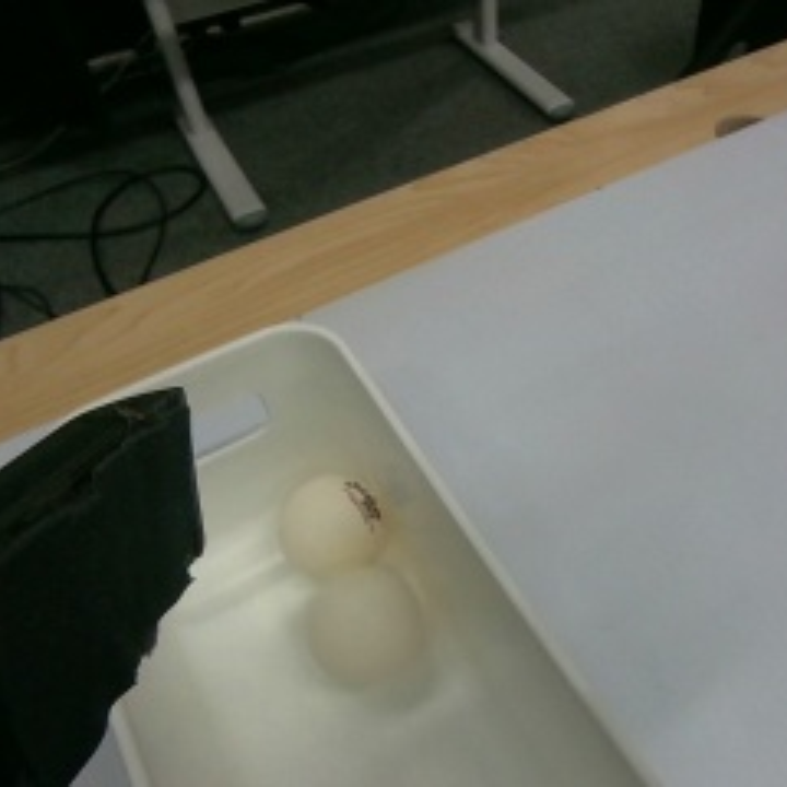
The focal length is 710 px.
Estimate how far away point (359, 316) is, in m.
0.372
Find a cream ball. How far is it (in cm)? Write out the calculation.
Location: (329, 516)
Edges: (280, 526), (385, 526)
Apparent size = 385 - 280 = 105 px
True size ≈ 3.7 cm
Distance = focal length · true size / apparent size = 710 · 3.7 / 105 = 25.0 cm
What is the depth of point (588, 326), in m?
0.364
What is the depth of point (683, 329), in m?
0.362
